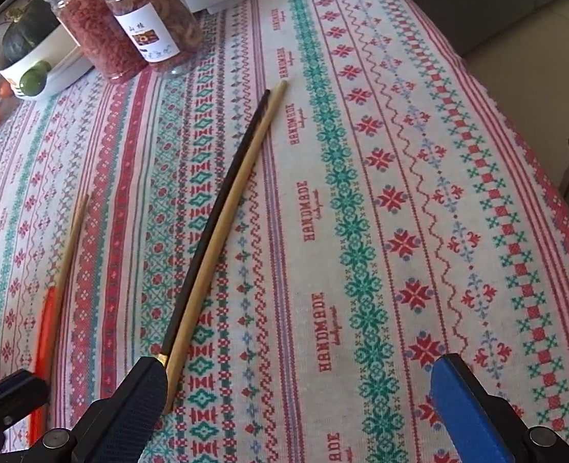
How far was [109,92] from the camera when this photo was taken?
348 mm

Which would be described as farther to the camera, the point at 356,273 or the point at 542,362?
the point at 356,273

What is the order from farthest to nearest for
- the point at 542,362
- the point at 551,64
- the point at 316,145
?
the point at 551,64, the point at 316,145, the point at 542,362

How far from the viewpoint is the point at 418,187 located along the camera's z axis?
0.20 meters

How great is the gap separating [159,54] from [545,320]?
34.4 cm

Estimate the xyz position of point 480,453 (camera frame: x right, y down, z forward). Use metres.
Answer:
(0.046, 0.052, 0.068)

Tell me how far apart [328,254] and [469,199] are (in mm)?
85

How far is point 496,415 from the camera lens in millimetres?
72

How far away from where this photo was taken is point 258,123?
0.858ft

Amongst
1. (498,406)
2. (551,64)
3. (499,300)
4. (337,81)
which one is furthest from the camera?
(551,64)

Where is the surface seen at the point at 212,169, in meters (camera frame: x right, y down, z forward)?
(-0.050, -0.043, 0.255)

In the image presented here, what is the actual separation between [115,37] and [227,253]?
255 millimetres

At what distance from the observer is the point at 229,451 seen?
166 mm

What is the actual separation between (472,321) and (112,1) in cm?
33.9

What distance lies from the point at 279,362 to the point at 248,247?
0.07 meters

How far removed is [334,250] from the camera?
0.20m

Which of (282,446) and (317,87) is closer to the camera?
(282,446)

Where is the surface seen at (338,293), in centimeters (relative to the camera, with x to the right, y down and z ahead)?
(2.8, 3.2, 19.0)

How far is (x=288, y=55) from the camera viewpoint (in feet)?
0.96

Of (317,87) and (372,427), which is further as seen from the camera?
(317,87)

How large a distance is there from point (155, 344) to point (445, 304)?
16.3cm

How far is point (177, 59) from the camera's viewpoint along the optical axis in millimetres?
306

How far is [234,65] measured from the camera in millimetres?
304
